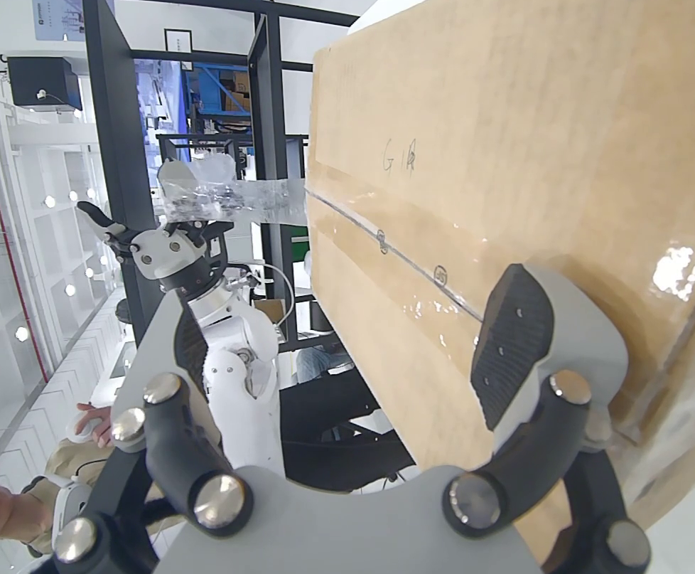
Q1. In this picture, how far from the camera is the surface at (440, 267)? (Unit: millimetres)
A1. Around 156 millimetres.

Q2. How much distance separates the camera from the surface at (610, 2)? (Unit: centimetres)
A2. The surface at (610, 2) sits about 6.8 centimetres away.

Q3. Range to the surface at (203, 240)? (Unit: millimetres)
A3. Maybe 406 millimetres.

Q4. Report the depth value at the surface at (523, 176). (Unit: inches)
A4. Looks like 4.1 inches.

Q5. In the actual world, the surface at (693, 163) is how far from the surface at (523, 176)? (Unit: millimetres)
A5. They're about 46 millimetres apart.

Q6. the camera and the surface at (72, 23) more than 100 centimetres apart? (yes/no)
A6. yes

